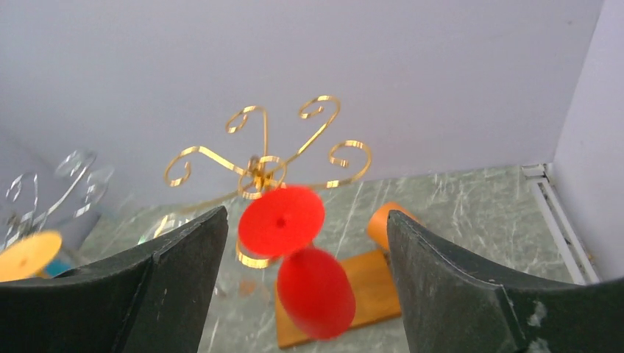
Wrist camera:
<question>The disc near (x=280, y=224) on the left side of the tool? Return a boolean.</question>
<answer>True</answer>
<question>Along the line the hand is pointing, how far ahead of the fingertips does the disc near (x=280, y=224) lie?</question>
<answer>Around 5.8 centimeters</answer>
